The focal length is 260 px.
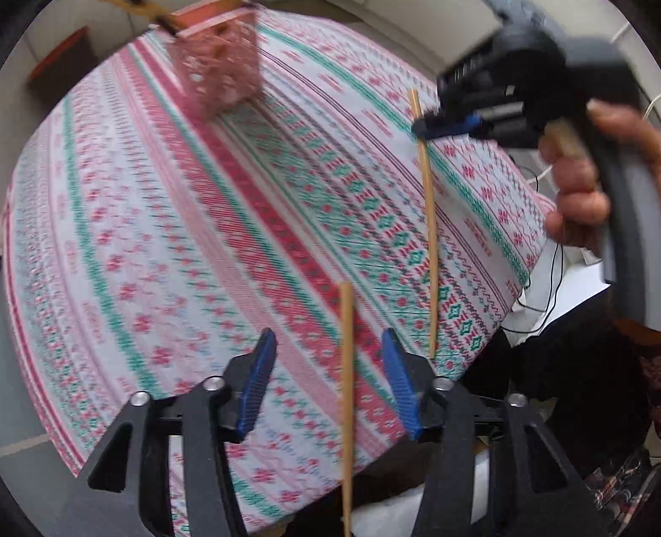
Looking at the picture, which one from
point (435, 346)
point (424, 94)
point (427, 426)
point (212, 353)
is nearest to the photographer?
point (427, 426)

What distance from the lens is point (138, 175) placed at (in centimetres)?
16.9

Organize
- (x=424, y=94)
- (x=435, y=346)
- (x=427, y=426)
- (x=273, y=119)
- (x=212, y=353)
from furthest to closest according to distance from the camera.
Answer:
(x=424, y=94) → (x=273, y=119) → (x=435, y=346) → (x=212, y=353) → (x=427, y=426)

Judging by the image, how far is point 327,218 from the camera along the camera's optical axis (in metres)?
0.184

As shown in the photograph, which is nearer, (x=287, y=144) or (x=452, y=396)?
(x=452, y=396)

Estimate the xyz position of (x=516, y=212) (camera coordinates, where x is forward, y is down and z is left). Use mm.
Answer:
(217, -59, -196)

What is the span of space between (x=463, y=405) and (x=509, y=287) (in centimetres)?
18.2

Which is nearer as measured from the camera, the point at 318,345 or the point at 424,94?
the point at 318,345

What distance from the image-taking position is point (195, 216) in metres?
0.170

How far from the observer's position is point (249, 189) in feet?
0.590

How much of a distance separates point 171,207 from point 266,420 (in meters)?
0.169

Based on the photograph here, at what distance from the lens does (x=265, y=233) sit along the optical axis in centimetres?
17.5

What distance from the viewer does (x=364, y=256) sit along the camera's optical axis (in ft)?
0.595

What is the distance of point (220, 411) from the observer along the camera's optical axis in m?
0.067

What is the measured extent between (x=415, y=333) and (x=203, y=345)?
14.6 cm

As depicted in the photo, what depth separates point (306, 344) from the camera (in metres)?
0.163

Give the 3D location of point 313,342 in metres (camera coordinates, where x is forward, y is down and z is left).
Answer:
(0.164, 0.048, 0.011)

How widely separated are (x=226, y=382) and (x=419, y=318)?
0.467 feet

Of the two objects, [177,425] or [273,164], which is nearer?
[177,425]

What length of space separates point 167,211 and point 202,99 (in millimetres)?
100

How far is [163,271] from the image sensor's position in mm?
158

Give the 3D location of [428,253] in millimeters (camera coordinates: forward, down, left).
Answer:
(189, -11, -75)

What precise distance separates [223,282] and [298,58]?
0.259 metres
